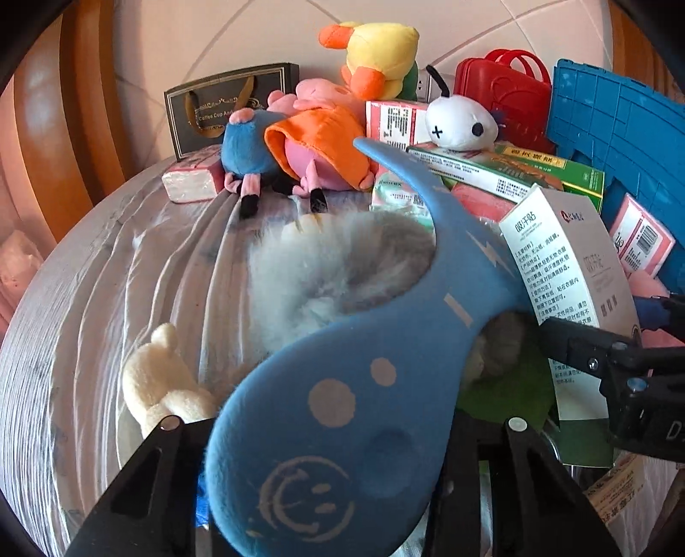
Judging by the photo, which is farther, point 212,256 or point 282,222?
point 282,222

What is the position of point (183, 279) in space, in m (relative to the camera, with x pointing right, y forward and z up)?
(-0.132, 0.192, 0.009)

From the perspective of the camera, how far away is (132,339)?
14.6 cm

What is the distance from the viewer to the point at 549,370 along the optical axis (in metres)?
0.113

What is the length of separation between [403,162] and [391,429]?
0.535 ft

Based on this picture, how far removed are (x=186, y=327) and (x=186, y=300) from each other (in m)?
0.026

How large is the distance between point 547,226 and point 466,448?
95 millimetres

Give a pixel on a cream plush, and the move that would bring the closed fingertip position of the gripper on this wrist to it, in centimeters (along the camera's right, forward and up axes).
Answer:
(159,385), offset (-8.6, -3.3, -1.1)

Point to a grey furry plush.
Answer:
[334, 266]

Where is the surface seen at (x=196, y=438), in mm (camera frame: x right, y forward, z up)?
(-47, 66, -48)

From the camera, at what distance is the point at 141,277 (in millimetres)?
189

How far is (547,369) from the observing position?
0.373ft

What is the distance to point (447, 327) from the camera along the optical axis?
0.085m

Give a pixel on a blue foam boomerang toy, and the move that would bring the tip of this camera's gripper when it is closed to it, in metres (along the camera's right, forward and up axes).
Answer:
(342, 411), offset (0.001, -0.069, 0.004)

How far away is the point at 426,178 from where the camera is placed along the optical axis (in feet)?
0.492

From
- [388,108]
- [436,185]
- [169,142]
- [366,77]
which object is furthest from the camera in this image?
[169,142]

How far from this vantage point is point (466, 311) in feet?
0.299

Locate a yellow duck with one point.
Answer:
(382, 52)

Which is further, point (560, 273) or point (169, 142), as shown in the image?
point (169, 142)

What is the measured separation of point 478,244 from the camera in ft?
0.375

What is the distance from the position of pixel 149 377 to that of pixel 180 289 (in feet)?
0.339

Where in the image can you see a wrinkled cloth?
(128,266)
